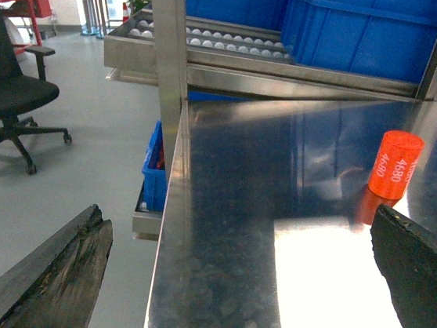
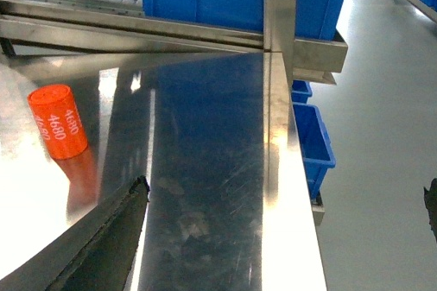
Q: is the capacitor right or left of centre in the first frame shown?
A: right
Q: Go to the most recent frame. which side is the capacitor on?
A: left
